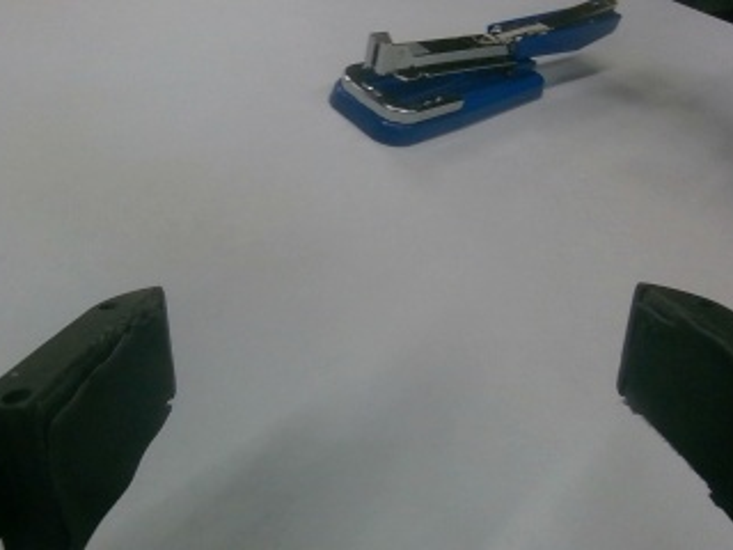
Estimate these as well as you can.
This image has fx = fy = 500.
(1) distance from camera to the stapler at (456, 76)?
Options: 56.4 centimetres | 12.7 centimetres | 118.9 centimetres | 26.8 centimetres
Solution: 26.8 centimetres
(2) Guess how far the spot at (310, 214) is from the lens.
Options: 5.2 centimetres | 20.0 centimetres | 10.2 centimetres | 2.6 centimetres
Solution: 20.0 centimetres
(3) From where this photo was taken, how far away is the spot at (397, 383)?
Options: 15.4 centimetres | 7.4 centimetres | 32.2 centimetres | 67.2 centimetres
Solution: 15.4 centimetres
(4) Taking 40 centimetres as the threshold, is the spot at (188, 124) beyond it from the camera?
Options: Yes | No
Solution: No
